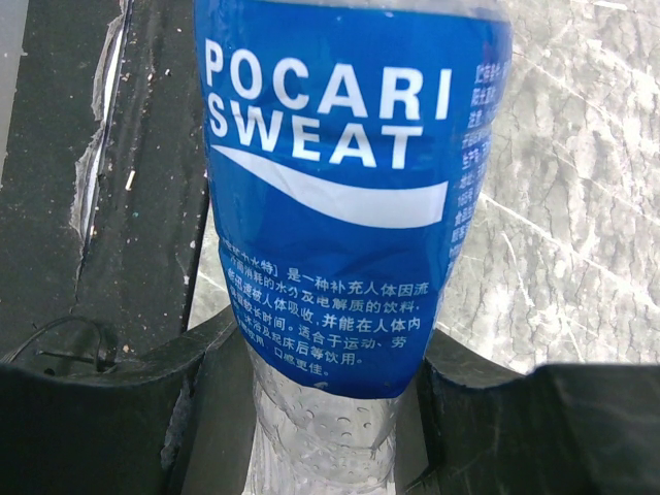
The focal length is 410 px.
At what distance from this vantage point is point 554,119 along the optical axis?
230 mm

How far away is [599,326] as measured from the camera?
23.3cm

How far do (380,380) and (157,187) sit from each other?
0.657 ft

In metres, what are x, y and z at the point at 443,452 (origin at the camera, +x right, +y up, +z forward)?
(0.016, -0.032, 0.061)

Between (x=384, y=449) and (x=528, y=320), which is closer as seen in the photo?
(x=384, y=449)

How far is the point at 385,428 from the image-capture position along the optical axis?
0.084 metres

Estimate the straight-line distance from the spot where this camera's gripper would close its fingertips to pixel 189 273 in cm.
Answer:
11.5

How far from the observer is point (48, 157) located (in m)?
0.227

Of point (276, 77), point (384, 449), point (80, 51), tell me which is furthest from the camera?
point (80, 51)

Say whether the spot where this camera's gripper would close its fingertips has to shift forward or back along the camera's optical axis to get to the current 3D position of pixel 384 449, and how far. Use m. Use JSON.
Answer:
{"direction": "back", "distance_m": 0.059}

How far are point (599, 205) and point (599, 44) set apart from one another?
9.2 centimetres

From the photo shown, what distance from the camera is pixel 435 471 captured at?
2.79 inches

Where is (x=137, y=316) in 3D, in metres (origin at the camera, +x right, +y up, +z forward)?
(-0.115, -0.041, 0.232)

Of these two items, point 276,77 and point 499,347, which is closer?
point 276,77

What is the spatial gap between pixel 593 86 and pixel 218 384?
0.833 ft

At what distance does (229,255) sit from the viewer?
0.073 m

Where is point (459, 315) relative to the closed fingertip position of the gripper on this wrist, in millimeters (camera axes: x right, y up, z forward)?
(75, -22, 84)

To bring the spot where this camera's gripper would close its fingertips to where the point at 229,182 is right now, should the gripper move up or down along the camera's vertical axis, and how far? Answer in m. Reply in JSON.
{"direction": "up", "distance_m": 0.028}

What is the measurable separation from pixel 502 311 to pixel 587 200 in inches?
3.16

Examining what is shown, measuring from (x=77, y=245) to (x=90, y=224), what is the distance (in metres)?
0.014

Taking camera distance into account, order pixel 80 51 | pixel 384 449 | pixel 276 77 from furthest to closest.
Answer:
pixel 80 51 → pixel 384 449 → pixel 276 77

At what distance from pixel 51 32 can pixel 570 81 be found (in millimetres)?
295

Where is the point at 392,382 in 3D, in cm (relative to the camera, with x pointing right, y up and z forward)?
(1.0, -2.5, 7.5)

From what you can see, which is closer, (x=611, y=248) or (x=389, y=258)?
(x=389, y=258)

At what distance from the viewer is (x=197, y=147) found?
0.230m

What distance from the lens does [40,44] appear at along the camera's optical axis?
0.226 meters

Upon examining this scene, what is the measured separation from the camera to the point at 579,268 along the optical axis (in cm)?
23.2
